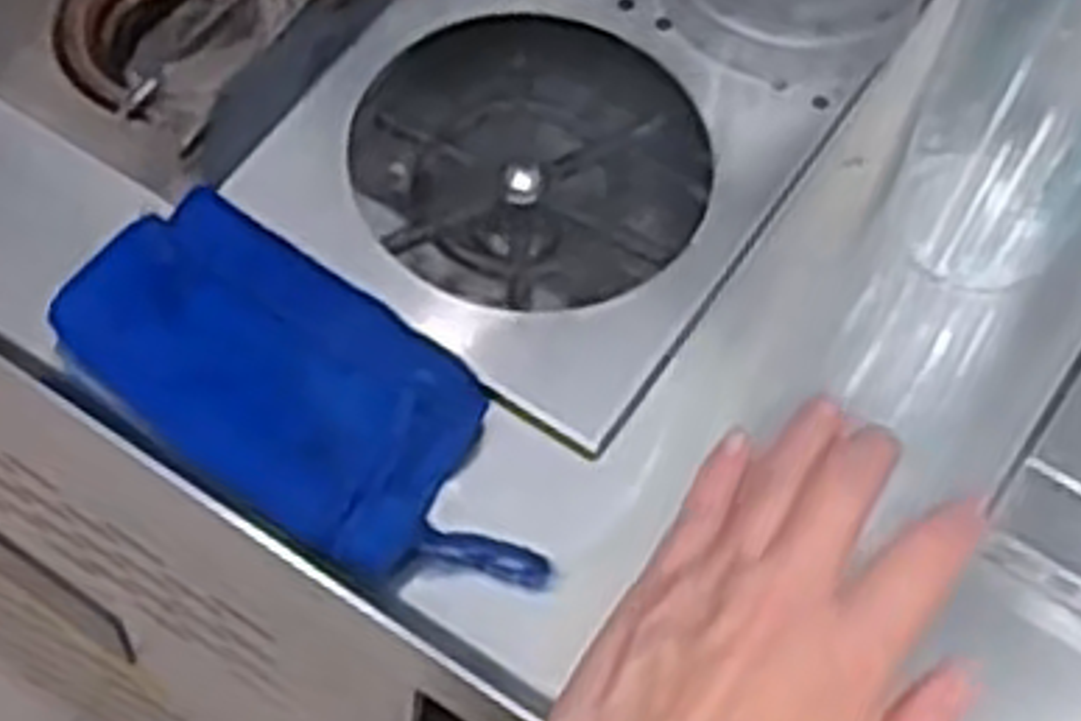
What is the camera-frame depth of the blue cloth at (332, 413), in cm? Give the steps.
Edge pixels: (88, 258), (550, 584)
Actual size across the line of sight ≈ 16.6 cm
Size in pixels = sqrt((550 - 88)^2 + (584 - 258)^2) = 565 px
Focal length ≈ 1680 px
Depth = focal length * actual size / size in pixels = 1680 * 16.6 / 565 = 49.4 cm
